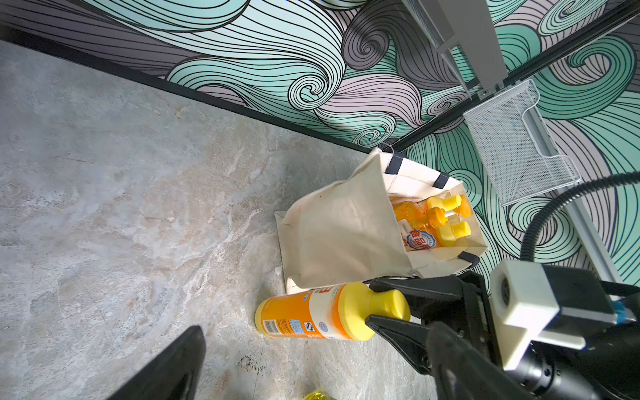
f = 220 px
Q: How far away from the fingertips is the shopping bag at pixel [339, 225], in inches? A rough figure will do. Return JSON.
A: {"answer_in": 9}
